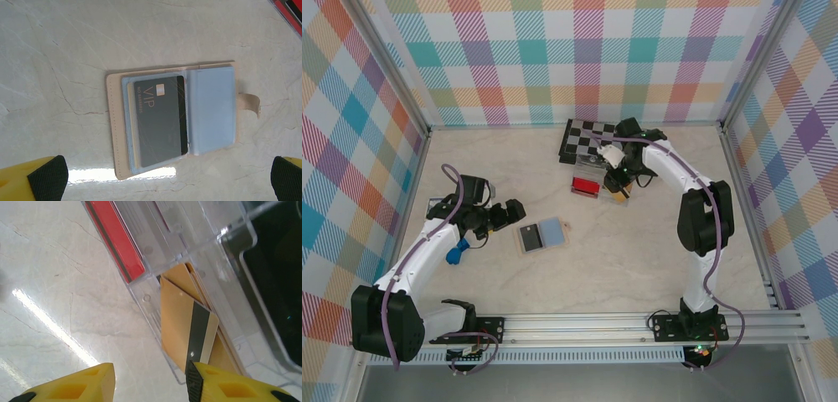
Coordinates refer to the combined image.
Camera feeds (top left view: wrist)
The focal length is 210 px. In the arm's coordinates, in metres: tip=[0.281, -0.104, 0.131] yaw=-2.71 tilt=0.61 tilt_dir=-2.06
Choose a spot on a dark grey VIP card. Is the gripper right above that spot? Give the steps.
Dark grey VIP card: pixel (160, 120)
Going straight down, the gripper lands at: (107, 117)
Error right in the image ≈ 0.049 m
Error up in the image ≈ -0.007 m
Image right, in the arm's axes = (cos(yaw), sin(yaw)) = (cos(-2.71), sin(-2.71)) = (-0.908, -0.418)
Image up, in the arm's axes = (-sin(yaw), cos(yaw)) = (0.418, -0.908)
Move = error right * image right + error up * image up = 0.049 * (-0.908, -0.418) + (-0.007) * (0.418, -0.908) = (-0.047, -0.014) m
New position = tip + move = (0.281, -0.104) + (-0.047, -0.014) = (0.234, -0.118) m
Length of the move = sqrt((-0.047)^2 + (-0.014)^2) = 0.049 m
Lined up (within 0.02 m)? 0.049 >= 0.02, so no
